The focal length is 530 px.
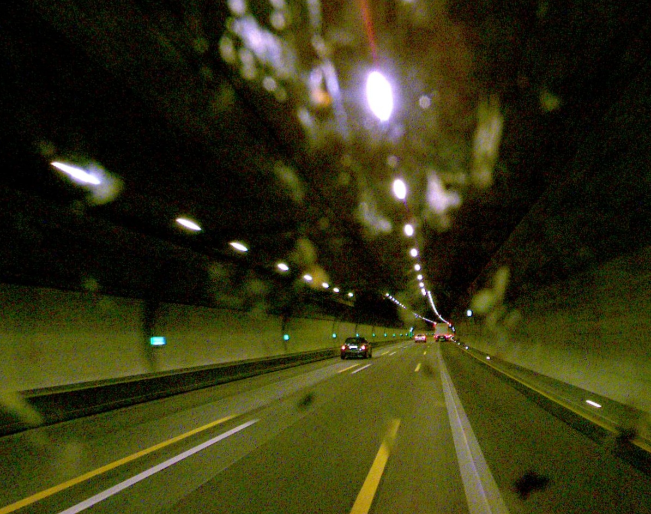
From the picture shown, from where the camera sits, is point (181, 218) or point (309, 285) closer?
point (181, 218)

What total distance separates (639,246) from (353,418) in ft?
20.2

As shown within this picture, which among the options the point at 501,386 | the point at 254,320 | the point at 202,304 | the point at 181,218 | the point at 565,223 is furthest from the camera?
the point at 254,320

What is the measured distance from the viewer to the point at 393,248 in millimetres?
23069

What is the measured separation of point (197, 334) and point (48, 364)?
407 inches

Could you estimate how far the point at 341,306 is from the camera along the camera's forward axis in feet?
198

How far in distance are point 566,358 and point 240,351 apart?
22814 mm

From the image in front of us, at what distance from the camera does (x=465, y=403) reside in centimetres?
1085

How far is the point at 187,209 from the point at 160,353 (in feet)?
33.7

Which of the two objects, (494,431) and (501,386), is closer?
(494,431)

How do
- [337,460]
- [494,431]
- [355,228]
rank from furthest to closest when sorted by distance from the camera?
1. [355,228]
2. [494,431]
3. [337,460]

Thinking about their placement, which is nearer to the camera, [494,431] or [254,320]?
[494,431]

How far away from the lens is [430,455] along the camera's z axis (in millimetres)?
6427

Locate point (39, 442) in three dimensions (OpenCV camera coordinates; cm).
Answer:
(-407, 273, 846)

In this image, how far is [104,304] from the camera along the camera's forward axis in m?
20.7

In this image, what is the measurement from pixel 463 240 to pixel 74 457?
50.2ft

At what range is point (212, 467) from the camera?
6.41 meters

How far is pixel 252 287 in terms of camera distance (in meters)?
33.1

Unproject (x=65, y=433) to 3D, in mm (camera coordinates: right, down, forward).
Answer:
(-4097, 2871, 9302)

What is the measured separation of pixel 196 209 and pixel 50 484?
10.8 metres

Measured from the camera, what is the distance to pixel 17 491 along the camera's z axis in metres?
5.83

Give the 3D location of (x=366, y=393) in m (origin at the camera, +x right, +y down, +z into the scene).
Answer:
(1.12, 3.56, 13.85)

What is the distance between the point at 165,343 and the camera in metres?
24.8
